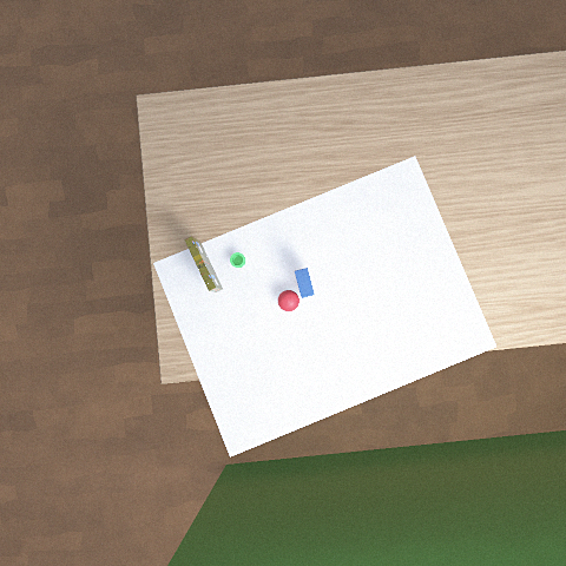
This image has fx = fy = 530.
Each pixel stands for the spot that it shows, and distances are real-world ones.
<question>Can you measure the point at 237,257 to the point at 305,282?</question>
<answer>0.163 m.</answer>
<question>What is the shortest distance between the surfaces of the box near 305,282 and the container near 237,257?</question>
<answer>0.101 m.</answer>
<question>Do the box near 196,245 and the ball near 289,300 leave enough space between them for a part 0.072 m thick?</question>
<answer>Yep.</answer>
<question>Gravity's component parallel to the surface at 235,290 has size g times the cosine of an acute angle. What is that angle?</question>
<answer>90°.</answer>
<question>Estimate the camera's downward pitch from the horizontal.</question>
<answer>85°.</answer>
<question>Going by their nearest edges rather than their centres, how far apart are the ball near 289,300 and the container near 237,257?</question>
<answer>0.092 m.</answer>
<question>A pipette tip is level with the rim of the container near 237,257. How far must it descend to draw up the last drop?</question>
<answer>0.016 m.</answer>
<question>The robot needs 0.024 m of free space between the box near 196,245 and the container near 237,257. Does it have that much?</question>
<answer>Yep.</answer>
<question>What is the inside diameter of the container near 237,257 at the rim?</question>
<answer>0.021 m.</answer>
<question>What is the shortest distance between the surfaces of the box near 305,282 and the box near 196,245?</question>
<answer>0.148 m.</answer>
